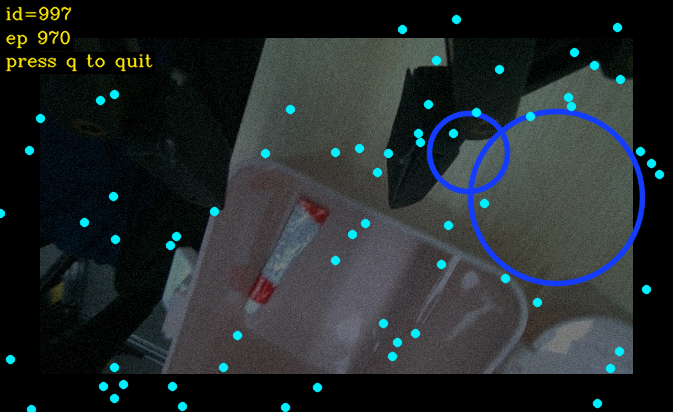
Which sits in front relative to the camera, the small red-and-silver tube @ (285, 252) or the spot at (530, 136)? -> the spot at (530, 136)
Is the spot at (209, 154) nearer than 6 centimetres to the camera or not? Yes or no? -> no
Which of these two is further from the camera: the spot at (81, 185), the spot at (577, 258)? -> the spot at (81, 185)
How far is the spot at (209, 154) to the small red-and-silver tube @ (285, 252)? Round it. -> 20 centimetres
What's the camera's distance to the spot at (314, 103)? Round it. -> 26 centimetres
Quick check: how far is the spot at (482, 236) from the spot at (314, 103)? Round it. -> 18 centimetres
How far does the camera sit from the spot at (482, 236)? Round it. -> 25 centimetres
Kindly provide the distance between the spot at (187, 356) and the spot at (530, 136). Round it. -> 30 centimetres
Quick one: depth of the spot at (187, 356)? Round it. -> 21 centimetres
